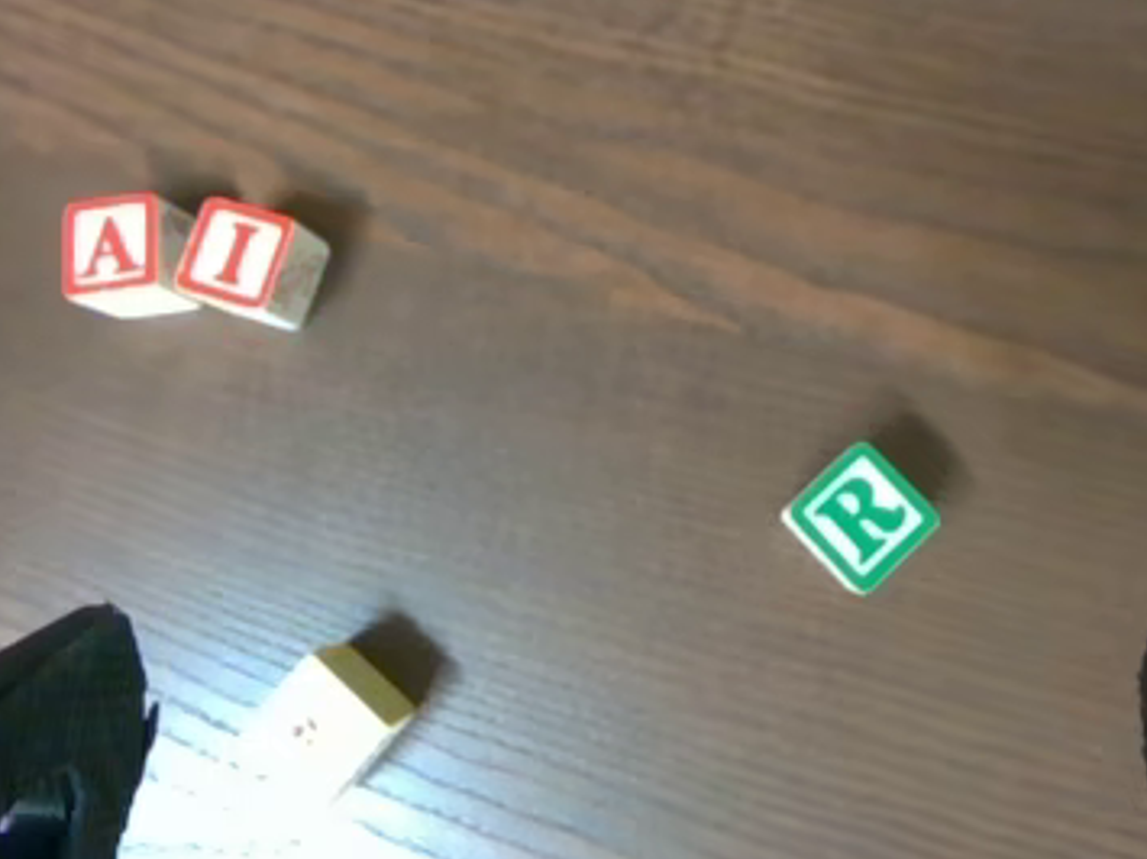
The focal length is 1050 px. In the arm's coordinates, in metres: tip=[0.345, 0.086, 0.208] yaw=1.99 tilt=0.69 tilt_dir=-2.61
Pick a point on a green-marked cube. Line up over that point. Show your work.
Green-marked cube: at (864, 518)
Spot straight below the gripper: (701, 613)
Error right in the picture ≈ 0.044 m
Error up in the picture ≈ 0.026 m
Picture right, in the arm's axes = (cos(yaw), sin(yaw)) = (cos(1.99), sin(1.99)) = (-0.407, 0.913)
Picture up, in the arm's axes = (-sin(yaw), cos(yaw)) = (-0.913, -0.407)
Move = error right × picture right + error up × picture up = 0.044 × (-0.407, 0.913) + 0.026 × (-0.913, -0.407) = (-0.042, 0.030) m
Goal = tip + move = (0.345, 0.086) + (-0.042, 0.030) = (0.303, 0.116) m
Length of the move = √((-0.042)² + 0.030²) = 0.052 m
Lined up before moving (within 0.02 m)? 0.052 ≥ 0.02, so no
